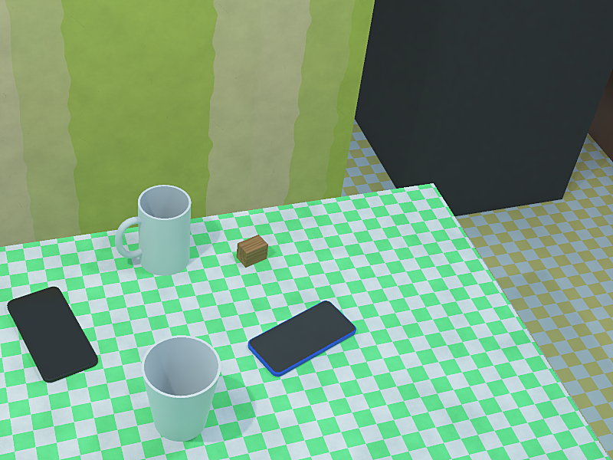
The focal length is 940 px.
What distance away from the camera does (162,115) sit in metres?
1.72

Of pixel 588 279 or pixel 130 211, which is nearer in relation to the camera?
pixel 130 211

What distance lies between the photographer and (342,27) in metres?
1.71

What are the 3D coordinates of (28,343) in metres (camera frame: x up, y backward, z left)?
(-0.146, -1.214, 0.360)

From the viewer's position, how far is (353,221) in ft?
4.80

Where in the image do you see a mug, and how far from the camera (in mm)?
(160, 234), 1282 mm

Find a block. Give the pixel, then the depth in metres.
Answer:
(252,251), 1.349 metres

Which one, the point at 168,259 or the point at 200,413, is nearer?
the point at 200,413

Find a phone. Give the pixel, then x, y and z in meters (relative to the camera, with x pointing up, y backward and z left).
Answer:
(52,334), at (-0.137, -1.228, 0.333)

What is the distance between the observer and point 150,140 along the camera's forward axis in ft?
5.73

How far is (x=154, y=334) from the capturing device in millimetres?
1257

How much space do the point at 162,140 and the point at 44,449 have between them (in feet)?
2.54

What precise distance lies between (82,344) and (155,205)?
229 millimetres

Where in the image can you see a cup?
(180, 376)

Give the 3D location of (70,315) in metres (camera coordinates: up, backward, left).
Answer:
(-0.114, -1.255, 0.315)

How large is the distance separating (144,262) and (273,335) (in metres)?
0.22

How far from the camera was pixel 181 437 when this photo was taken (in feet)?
3.71

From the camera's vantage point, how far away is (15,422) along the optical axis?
1136mm

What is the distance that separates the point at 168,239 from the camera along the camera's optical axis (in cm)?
128.9

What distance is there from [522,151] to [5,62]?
129.8 centimetres

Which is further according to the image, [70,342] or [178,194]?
[178,194]
